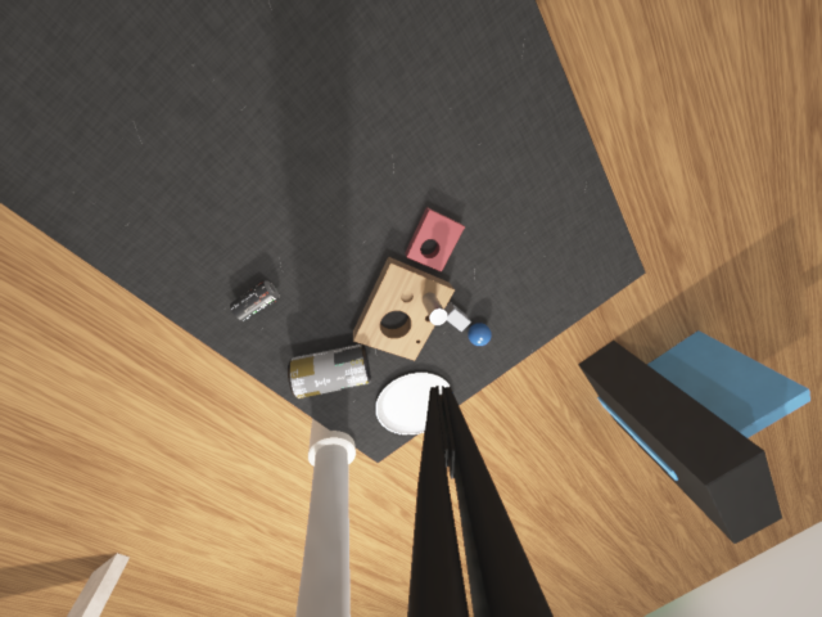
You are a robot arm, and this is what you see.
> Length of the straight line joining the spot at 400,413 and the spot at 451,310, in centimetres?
24.6 cm
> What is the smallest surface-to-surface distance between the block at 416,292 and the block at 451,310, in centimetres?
1.1 cm
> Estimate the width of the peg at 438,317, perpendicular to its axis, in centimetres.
2.4 cm
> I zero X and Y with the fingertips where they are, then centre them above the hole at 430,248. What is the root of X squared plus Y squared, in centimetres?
8.8 cm
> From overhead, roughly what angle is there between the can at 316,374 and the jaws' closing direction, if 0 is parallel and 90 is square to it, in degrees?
6 deg
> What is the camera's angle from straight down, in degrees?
28 deg
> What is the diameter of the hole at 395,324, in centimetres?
5.2 cm
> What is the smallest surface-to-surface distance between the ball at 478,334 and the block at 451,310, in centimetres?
1.7 cm
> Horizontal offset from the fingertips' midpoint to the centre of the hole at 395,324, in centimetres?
15.8 cm
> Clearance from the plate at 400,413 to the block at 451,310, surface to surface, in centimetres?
10.6 cm
